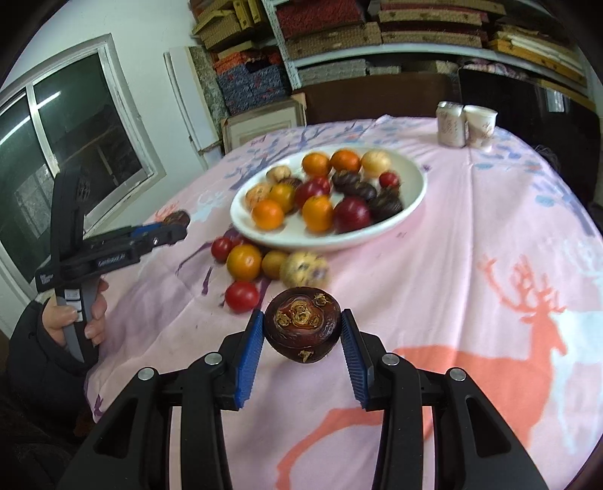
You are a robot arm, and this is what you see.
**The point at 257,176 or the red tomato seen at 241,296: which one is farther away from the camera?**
point at 257,176

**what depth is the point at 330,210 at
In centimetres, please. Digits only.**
23.4

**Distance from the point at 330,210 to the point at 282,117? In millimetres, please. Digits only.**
1260

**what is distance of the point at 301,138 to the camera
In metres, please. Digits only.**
0.602

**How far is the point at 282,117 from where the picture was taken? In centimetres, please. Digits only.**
120.7

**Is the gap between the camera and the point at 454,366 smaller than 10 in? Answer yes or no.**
yes

